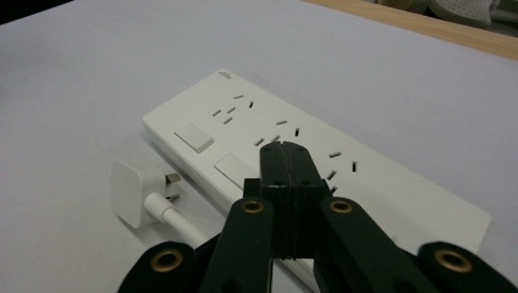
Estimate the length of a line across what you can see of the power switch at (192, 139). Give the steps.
Physical size: about 1.4 cm
Edges: (188, 145), (200, 130)
Size in pixels = sqrt((200 - 188)^2 + (145 - 130)^2) = 19 px
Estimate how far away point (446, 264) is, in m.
0.054
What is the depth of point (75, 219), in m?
0.174
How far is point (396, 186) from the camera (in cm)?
14.9
